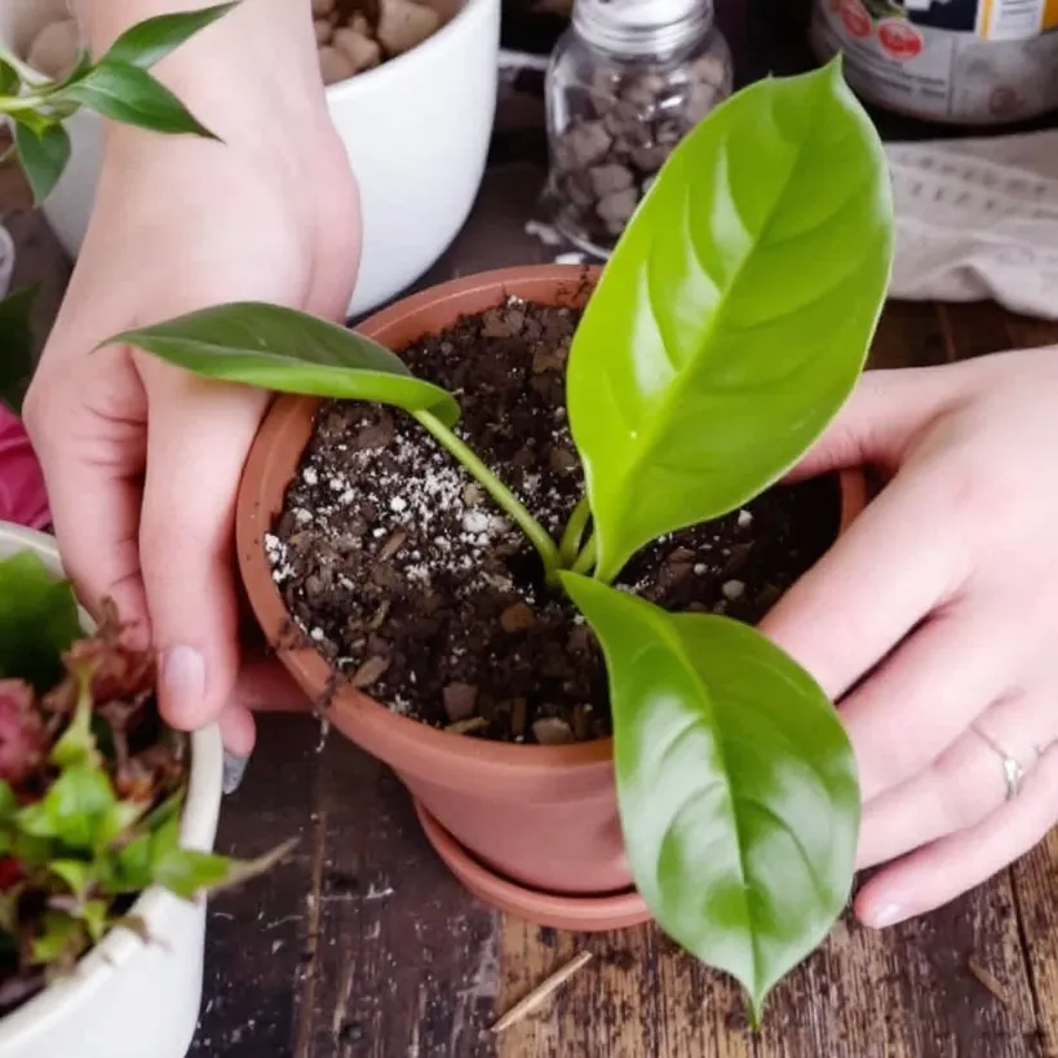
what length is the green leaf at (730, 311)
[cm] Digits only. 10.5
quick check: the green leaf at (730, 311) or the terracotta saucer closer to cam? green leaf
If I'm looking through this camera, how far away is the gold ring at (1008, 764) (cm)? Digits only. 44.1
